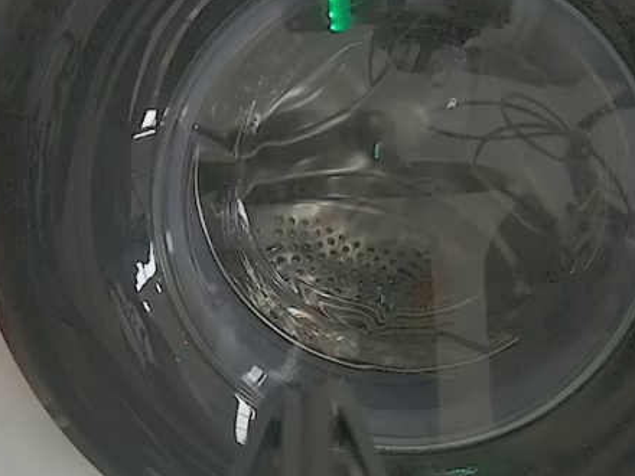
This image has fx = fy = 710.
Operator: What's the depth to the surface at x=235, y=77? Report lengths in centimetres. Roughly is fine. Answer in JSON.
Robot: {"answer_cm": 40}
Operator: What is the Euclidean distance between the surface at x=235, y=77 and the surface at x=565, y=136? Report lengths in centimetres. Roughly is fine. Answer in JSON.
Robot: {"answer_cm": 18}
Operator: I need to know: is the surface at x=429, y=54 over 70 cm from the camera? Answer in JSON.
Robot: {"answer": false}
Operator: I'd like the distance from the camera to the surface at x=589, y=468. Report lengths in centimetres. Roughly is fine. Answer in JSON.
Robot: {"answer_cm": 41}
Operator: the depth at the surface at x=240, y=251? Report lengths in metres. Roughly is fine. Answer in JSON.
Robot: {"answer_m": 0.44}
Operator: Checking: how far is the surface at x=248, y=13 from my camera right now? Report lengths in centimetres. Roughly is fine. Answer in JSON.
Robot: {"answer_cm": 38}
